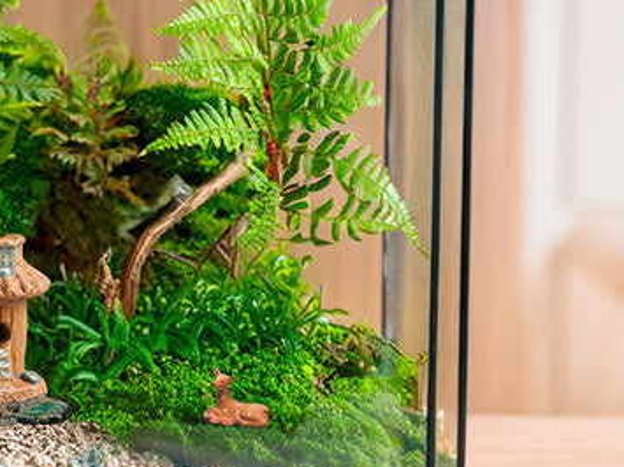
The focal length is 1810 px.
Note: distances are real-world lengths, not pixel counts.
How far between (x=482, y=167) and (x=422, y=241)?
2.71 ft

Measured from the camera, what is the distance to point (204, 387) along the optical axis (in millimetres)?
787

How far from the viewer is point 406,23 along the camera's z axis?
81cm

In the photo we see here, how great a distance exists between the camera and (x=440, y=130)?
2.60 ft

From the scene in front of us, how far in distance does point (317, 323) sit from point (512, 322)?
0.91 metres

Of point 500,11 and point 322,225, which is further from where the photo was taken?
point 500,11

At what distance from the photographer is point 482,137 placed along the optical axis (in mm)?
1615

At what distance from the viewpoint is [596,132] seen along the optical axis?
1.70 m

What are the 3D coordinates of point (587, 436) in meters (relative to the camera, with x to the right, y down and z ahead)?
(0.16, 0.12, 1.12)

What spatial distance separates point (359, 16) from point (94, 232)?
0.50ft

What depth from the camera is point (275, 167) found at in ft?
2.62

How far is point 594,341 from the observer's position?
1684mm

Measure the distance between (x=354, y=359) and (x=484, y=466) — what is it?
27 centimetres

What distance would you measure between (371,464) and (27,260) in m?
0.18

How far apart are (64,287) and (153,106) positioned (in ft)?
0.30

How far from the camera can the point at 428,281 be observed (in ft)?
2.64

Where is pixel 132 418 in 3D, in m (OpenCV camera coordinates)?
(-0.08, 0.08, 0.79)

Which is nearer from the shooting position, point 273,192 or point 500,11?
point 273,192

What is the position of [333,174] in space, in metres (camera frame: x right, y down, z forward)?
(0.01, -0.03, 0.80)

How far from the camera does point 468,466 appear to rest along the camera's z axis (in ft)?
3.44
